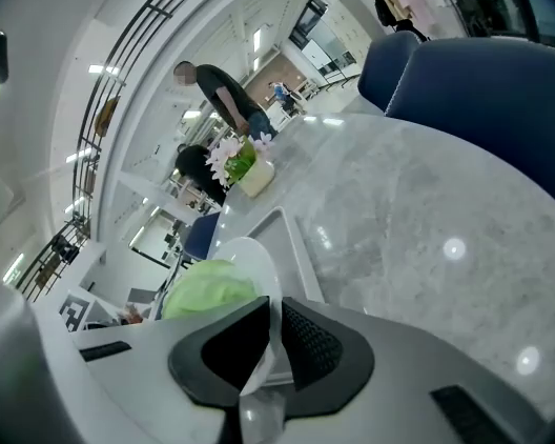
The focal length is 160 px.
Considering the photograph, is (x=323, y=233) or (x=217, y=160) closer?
(x=323, y=233)

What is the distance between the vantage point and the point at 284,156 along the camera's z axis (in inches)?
21.42

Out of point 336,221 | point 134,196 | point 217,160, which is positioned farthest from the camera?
point 134,196

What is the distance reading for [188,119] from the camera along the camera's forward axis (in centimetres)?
346.8

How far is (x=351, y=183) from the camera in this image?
0.23 m

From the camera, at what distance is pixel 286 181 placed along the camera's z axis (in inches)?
16.30

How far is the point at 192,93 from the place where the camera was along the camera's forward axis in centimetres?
290.2

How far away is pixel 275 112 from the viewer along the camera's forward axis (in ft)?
15.24

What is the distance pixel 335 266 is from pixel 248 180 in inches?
15.42

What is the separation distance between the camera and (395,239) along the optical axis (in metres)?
0.14

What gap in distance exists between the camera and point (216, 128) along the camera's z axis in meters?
2.50

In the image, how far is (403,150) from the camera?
7.24 inches

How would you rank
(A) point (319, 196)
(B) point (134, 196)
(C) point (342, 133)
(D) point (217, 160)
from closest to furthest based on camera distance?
(A) point (319, 196) < (C) point (342, 133) < (D) point (217, 160) < (B) point (134, 196)

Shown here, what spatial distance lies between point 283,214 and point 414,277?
0.20 meters

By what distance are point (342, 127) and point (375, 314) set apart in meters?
0.40

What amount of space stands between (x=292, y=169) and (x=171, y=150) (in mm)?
2705

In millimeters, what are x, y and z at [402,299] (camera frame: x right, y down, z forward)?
(110, 68, 112)

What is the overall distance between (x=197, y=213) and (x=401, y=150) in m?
3.38

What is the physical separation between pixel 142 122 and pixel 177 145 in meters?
0.85

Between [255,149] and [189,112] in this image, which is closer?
[255,149]

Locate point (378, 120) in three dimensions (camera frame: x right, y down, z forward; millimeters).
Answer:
(202, -202, 255)

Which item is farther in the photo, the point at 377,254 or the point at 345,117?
the point at 345,117

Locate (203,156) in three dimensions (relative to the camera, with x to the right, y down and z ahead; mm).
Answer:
(-1039, -926, 2023)
